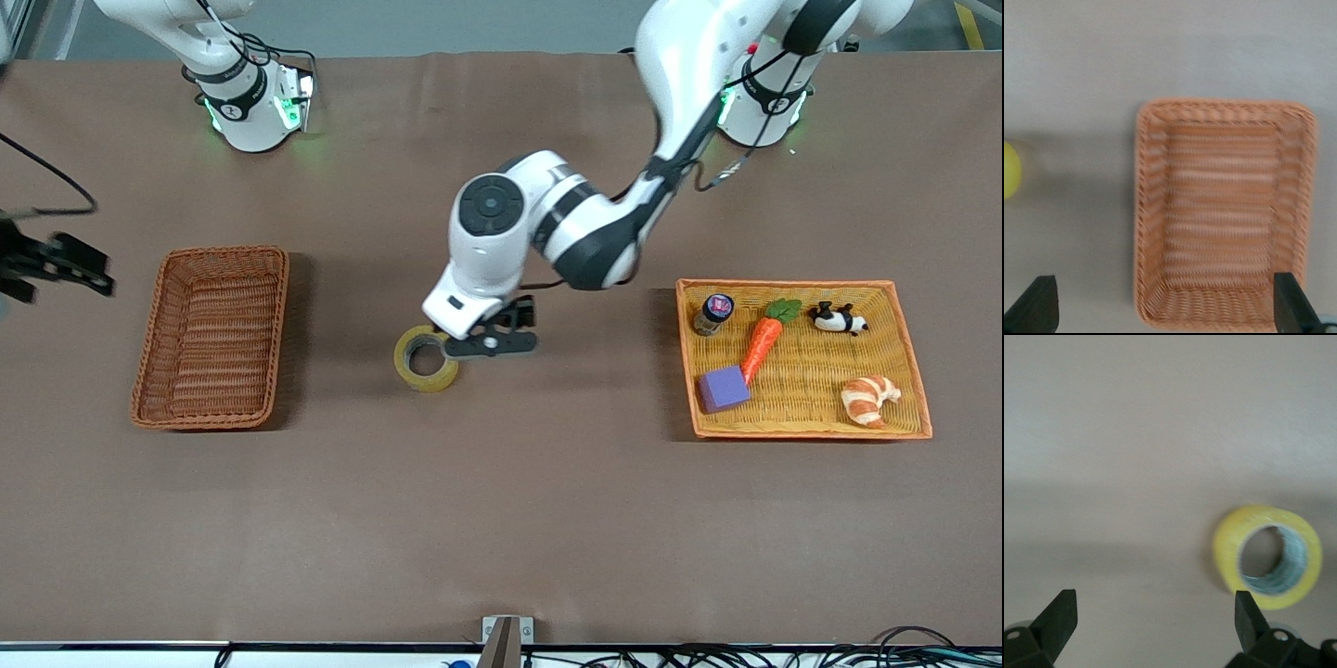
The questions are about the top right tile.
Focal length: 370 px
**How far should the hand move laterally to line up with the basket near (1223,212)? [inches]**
right: 2.6 in

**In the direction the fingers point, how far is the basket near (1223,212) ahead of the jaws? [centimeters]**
roughly 40.4 cm

